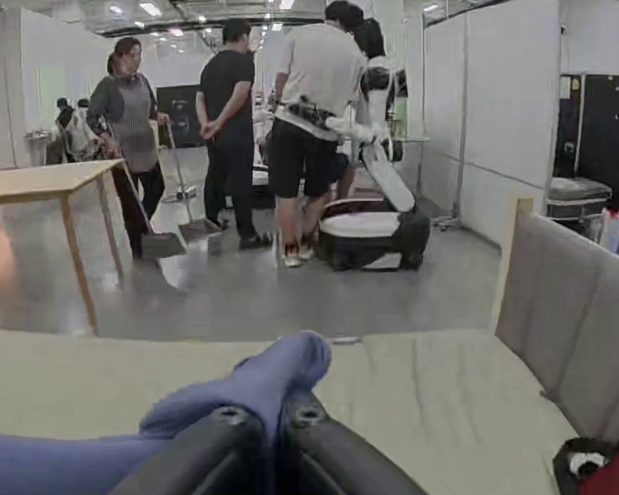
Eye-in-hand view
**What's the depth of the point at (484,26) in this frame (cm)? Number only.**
246

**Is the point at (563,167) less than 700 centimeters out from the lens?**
yes

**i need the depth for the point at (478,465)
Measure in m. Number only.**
0.62

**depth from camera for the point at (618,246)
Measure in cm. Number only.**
274

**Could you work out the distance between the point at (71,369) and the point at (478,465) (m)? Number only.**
0.93

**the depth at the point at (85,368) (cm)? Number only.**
85

